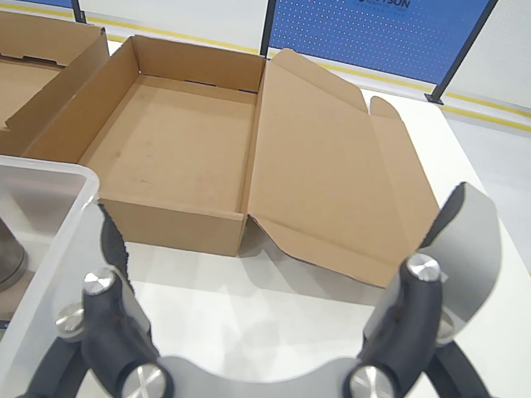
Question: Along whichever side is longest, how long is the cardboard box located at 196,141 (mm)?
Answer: 484 millimetres end to end.

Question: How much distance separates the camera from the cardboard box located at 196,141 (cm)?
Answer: Somewhere near 41.4 centimetres.

